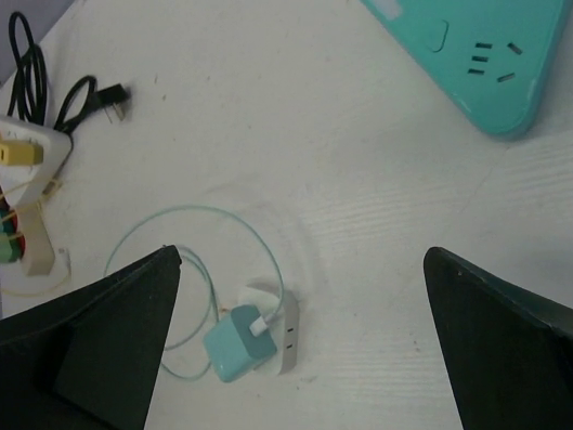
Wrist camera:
[request] Seen from the camera, does reaching the teal socket at (470, 26) from its left put the hand between the plug at (245, 342) and the teal socket at (470, 26)?
[reply] yes
[request] If the teal socket at (470, 26) were perfectly sharp in this shot, would any blur on the plug at (245, 342) come from it being in front of the focus or behind the focus?
[reply] behind the focus
[request] Seen from the camera, does reaching the teal socket at (470, 26) from its right put the hand between the plug at (245, 342) and the teal socket at (470, 26)?
[reply] no
[request] Sweeping a ruler's edge bottom-to-top across the picture, which object does it meet first, the plug at (245, 342) or the teal socket at (470, 26)?
[reply] the plug
